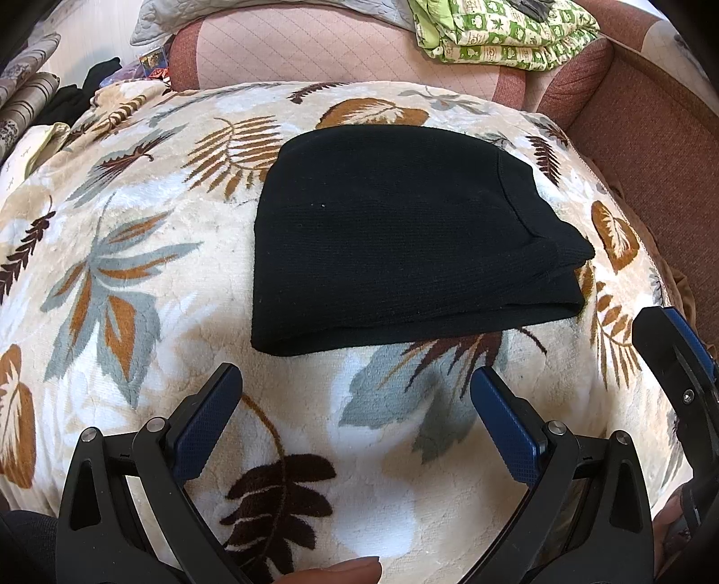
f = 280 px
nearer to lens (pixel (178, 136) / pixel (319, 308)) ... Pixel (319, 308).
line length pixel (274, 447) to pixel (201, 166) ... 23.3 centimetres.
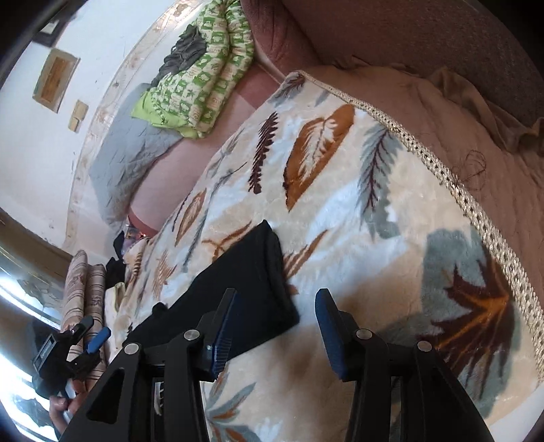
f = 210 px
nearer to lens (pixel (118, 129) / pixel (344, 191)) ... Pixel (344, 191).
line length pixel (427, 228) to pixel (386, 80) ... 24.9 centimetres.
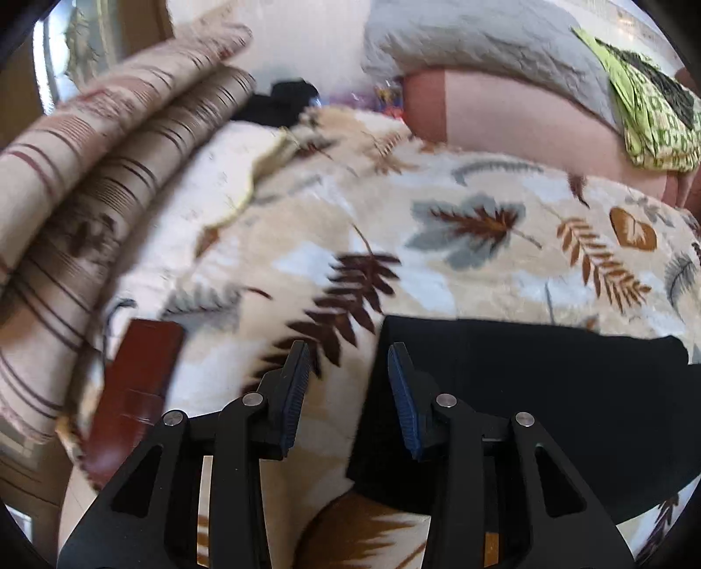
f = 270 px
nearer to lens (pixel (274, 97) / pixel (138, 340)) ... Pixel (138, 340).
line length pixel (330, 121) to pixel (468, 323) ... 50.7 centimetres.
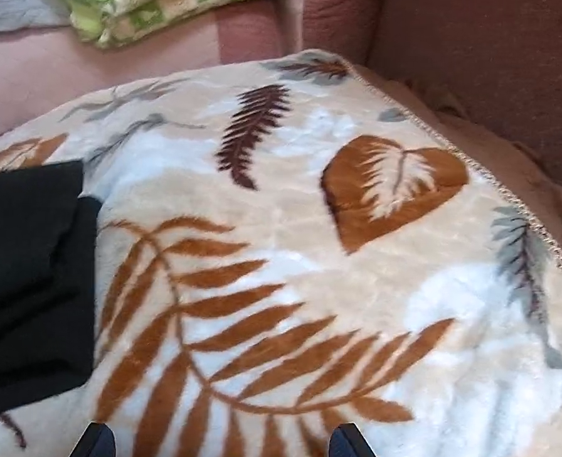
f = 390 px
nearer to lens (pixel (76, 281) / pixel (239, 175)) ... Pixel (76, 281).
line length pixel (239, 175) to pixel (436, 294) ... 15.3 centimetres.
